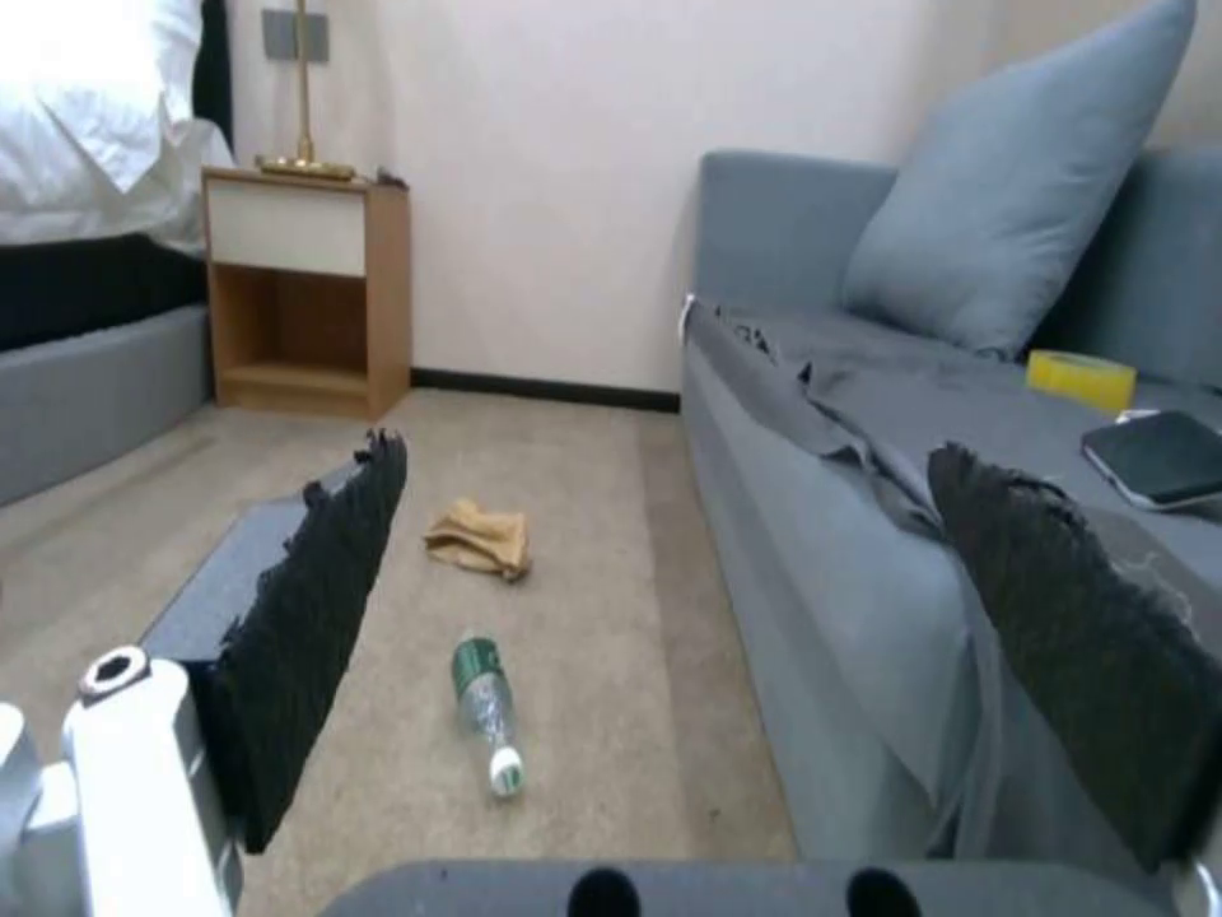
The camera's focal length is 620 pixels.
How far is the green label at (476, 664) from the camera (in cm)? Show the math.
Actual size ≈ 5.3 cm
Opposite edges: (452, 671), (499, 659)
Size in the image = √((499 - 452)² + (671 - 659)²) = 49 px
Depth = focal length × actual size / size in the image = 620 × 5.3 / 49 = 67.1 cm
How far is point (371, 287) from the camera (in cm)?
153.4
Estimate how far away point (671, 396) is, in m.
1.901
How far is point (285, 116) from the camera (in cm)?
174.1
